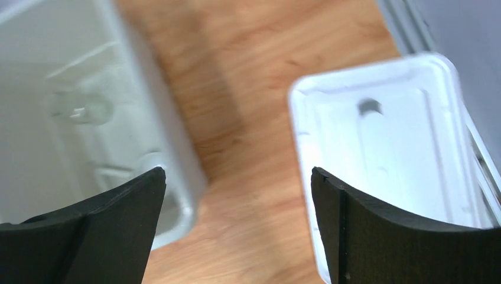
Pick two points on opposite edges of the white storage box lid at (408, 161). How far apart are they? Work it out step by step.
Real span ≈ 22.0 cm
Edge pixels: (303, 182), (471, 150)
Span in pixels = √((471 − 303)² + (182 − 150)²) = 171 px
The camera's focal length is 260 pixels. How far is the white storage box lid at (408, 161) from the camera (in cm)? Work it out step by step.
Depth = focal length × real span ÷ span in pixels = 260 × 22.0 ÷ 171 = 33.5 cm
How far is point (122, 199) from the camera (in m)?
0.098
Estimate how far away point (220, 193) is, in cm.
38.0
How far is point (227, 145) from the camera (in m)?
0.380
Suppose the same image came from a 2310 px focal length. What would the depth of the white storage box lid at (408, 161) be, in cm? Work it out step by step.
Depth = focal length × real span ÷ span in pixels = 2310 × 22.0 ÷ 171 = 297.2 cm
